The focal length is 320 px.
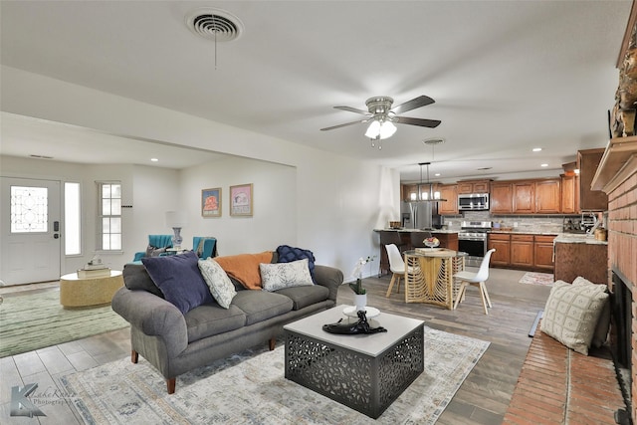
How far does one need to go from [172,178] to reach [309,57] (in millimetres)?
6001

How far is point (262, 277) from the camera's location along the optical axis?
138 inches

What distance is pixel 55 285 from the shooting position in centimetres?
591

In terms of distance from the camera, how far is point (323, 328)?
91.7 inches

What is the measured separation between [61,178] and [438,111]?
23.1 ft

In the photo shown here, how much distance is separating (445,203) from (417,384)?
721 cm

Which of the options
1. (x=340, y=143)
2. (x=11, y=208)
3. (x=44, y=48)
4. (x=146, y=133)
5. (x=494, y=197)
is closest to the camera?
(x=44, y=48)

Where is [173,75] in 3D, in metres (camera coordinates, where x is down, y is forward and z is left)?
(-1.10, 2.54, 1.16)

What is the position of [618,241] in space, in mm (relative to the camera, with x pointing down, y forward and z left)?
(205, 2258, -2127)

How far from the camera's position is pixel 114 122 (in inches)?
115

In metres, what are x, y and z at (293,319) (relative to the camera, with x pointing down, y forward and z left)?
(1.08, 3.19, 0.25)

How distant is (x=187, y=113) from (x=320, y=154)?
7.87 ft

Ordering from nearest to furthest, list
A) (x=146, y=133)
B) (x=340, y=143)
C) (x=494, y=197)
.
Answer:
(x=146, y=133), (x=340, y=143), (x=494, y=197)

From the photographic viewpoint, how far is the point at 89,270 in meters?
4.43

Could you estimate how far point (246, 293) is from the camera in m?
3.20

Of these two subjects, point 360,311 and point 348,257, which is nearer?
point 360,311

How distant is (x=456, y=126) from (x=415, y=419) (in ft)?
10.8

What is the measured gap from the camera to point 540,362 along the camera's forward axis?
92.7 inches

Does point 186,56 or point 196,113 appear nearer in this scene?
point 186,56

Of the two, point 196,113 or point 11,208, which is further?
point 11,208

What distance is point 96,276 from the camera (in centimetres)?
446

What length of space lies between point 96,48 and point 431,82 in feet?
8.20

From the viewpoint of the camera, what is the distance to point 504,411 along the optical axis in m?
2.03
